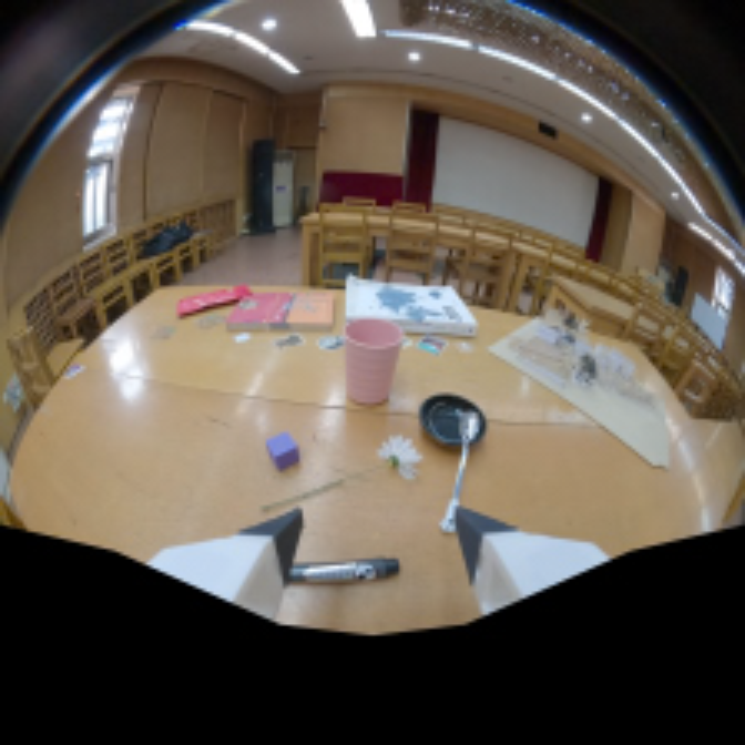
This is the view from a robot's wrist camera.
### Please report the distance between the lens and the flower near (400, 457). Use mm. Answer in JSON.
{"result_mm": 321}

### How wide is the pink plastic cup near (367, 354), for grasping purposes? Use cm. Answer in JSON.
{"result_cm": 6.0}

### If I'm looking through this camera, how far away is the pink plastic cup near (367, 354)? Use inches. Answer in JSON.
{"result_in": 14.2}

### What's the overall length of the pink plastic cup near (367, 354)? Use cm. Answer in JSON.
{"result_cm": 11.4}

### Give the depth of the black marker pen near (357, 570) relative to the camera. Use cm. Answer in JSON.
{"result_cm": 21.5}

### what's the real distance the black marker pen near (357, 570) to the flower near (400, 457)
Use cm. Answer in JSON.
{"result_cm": 14.0}

